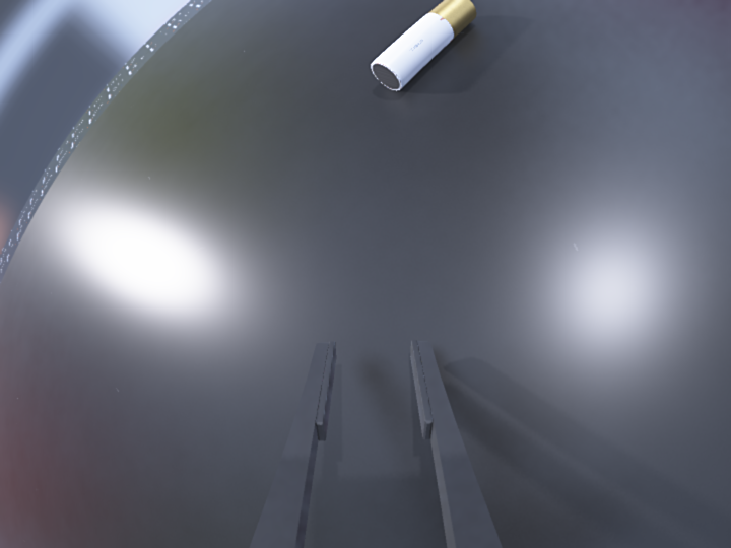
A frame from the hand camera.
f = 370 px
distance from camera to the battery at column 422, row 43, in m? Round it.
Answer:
0.15m
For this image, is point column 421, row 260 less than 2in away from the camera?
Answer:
no
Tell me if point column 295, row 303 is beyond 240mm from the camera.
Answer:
no
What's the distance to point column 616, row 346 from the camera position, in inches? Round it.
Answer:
4in
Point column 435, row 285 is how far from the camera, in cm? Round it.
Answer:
12cm
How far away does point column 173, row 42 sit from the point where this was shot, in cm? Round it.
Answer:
34cm
